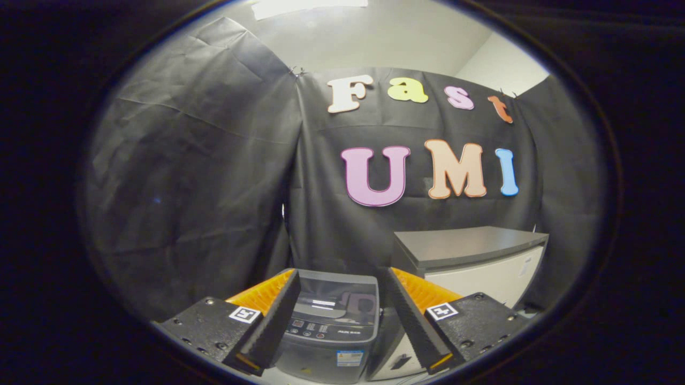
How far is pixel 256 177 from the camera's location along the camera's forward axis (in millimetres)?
581

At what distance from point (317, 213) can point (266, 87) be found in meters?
0.707

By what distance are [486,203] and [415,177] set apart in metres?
0.401

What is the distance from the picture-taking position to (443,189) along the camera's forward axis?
0.663m

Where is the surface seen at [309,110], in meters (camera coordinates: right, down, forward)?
(-0.193, -0.521, 0.773)

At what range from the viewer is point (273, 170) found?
0.655 m

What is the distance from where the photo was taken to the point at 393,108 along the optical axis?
2.355ft

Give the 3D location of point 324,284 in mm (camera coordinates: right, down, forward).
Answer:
(-71, 312, 496)

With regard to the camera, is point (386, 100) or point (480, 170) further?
point (386, 100)

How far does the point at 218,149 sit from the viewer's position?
41.0 centimetres

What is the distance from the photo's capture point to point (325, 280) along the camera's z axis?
1.636ft

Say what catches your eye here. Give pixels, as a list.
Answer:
- small grey top-loading washing machine (328, 325)

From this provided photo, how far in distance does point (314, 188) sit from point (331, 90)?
615 millimetres

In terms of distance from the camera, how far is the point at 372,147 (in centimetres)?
72.9

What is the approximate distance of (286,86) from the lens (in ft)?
2.264

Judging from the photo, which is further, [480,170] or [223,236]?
[480,170]

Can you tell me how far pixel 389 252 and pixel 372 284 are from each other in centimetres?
26.3
